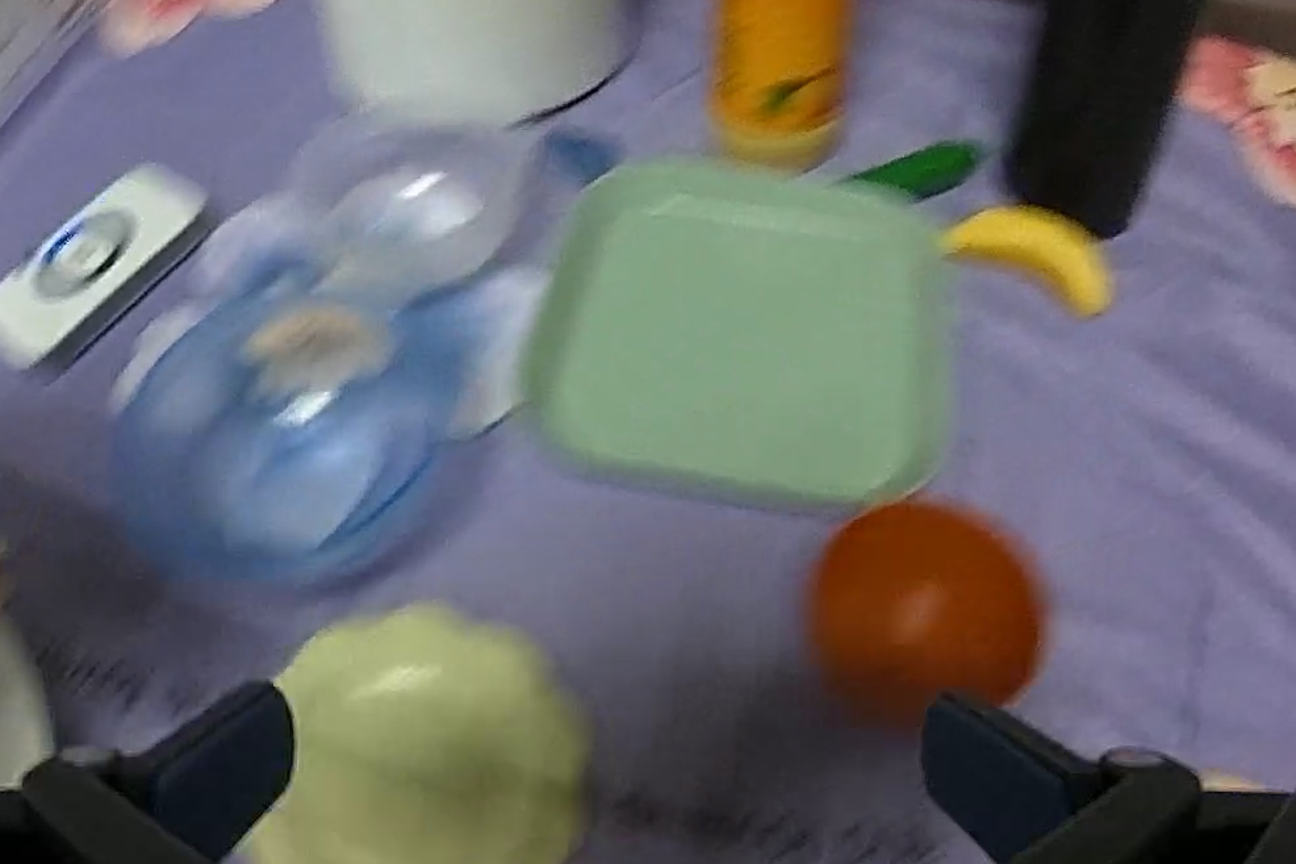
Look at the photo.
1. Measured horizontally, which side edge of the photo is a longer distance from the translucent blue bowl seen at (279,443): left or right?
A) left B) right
B) right
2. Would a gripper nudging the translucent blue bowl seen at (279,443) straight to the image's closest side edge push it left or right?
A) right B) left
B) left
